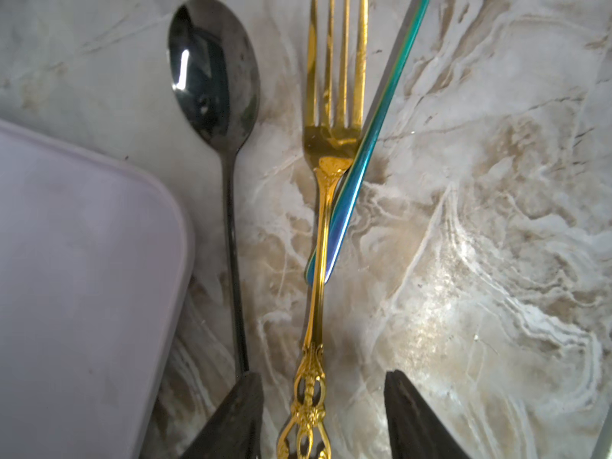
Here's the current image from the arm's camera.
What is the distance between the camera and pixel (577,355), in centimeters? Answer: approximately 10.4 centimeters
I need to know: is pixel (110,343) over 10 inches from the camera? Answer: nope
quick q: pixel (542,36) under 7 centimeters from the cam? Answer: nope
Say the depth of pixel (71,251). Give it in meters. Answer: approximately 0.128 meters
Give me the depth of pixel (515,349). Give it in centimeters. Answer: approximately 10.7 centimeters
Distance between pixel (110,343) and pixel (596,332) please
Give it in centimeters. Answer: approximately 22.2 centimeters
